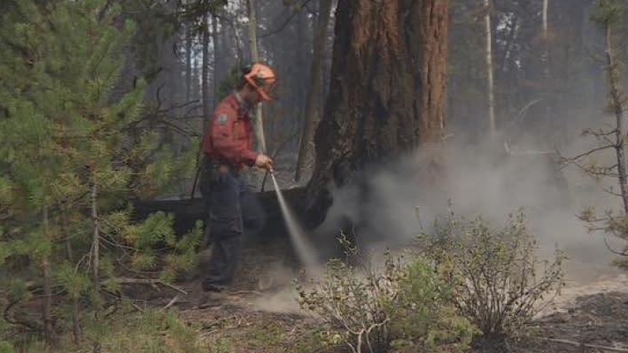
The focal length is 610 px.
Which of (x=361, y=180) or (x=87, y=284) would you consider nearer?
(x=87, y=284)

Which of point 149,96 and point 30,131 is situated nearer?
point 30,131

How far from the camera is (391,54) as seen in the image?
6.08 m

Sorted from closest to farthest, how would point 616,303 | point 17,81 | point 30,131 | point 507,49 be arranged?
point 30,131 → point 17,81 → point 616,303 → point 507,49

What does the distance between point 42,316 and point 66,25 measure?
191cm

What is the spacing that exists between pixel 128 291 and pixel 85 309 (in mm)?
1723

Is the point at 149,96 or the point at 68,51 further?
the point at 149,96

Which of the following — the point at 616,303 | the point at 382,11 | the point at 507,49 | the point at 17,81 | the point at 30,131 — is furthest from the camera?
the point at 507,49

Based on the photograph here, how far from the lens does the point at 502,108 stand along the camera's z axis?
3886 centimetres

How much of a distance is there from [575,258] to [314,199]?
2.72 m

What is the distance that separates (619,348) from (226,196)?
3379 mm

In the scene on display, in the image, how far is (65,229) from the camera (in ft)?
12.0

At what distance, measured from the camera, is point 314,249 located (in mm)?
6484

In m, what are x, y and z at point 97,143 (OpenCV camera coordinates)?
(-1.19, -0.18, 3.37)

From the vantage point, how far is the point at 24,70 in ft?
12.0

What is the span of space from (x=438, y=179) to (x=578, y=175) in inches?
230

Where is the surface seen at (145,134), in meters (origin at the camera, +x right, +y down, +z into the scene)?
(-1.01, -0.25, 3.67)

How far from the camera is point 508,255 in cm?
361

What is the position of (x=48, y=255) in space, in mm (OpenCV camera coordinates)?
(-1476, 438, 3405)

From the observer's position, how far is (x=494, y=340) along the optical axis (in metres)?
3.64

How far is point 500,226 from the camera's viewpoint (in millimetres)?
6258

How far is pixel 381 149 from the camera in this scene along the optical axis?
6104 millimetres

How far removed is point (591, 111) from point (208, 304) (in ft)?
111
